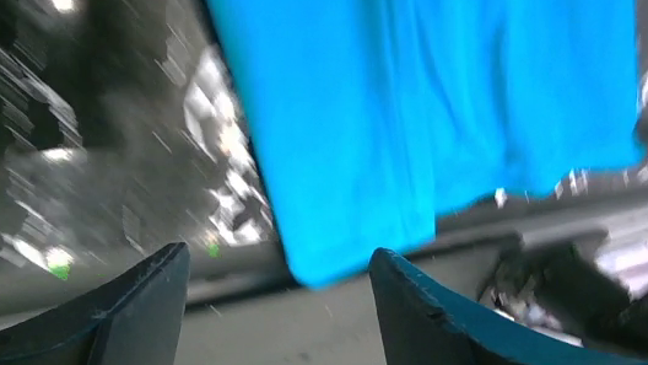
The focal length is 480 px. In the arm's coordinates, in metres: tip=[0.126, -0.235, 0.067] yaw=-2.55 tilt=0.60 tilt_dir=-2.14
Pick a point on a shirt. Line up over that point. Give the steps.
Shirt: pixel (419, 62)
Going straight down, the gripper lands at: (200, 170)
Gap right in the picture ~ 0.103 m
Gap up in the picture ~ 0.028 m
Picture right, in the arm's axes = (cos(yaw), sin(yaw)) = (cos(-2.55), sin(-2.55)) = (-0.830, -0.558)
Picture up, in the arm's axes = (-sin(yaw), cos(yaw)) = (0.558, -0.830)
Move = gap right * picture right + gap up * picture up = 0.103 * (-0.830, -0.558) + 0.028 * (0.558, -0.830) = (-0.070, -0.081) m
New position = tip + move = (0.126, -0.235) + (-0.070, -0.081) = (0.056, -0.316) m
Distance to move = sqrt((-0.070)**2 + (-0.081)**2) = 0.107 m
Already lined up (within 0.02 m)? 0.107 >= 0.02, so no
